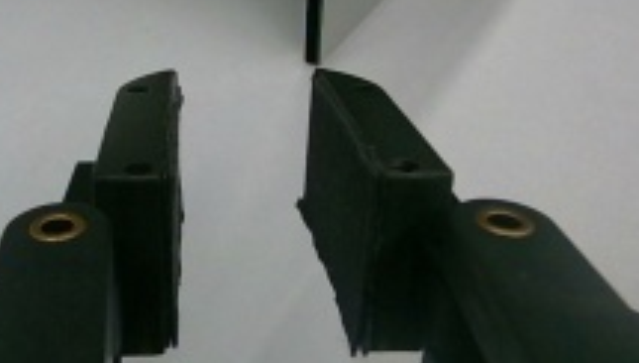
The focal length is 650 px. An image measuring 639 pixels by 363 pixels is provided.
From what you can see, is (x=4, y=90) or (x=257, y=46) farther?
(x=257, y=46)

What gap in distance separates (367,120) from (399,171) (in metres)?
0.014

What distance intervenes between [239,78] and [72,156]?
57 mm

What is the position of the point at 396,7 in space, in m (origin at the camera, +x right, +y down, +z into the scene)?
(0.026, -0.061, 0.232)

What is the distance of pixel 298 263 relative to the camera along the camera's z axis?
0.167 metres

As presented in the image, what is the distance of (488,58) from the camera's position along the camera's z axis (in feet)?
0.750

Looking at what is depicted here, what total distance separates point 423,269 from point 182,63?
13.2 cm

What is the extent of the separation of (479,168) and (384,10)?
0.222 feet

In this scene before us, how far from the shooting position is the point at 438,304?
8.0cm

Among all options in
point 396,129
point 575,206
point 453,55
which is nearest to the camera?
point 396,129

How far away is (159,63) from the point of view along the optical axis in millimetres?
192

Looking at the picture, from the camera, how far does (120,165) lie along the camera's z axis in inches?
3.03

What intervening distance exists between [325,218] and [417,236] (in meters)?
0.019

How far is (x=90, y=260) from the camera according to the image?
0.212ft

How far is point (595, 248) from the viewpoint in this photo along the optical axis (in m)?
0.194

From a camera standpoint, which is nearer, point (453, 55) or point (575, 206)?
point (575, 206)

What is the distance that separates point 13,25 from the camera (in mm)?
186

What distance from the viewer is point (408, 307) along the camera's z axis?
89 mm

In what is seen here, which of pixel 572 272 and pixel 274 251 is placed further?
pixel 274 251

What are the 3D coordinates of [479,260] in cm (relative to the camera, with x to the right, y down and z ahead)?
(1.7, 0.8, 7.3)

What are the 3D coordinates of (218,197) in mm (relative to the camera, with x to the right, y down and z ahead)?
(-27, 4, 172)

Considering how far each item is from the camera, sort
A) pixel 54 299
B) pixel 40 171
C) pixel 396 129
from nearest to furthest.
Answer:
pixel 54 299
pixel 396 129
pixel 40 171
